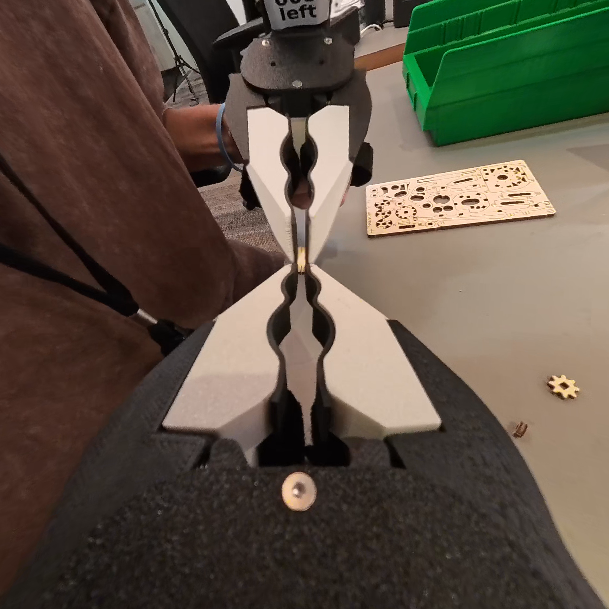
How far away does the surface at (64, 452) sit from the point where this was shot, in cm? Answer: roughly 16.2 centimetres
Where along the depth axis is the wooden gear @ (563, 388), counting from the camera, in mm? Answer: roughly 178 millimetres
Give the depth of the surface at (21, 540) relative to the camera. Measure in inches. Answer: roughly 5.7 inches
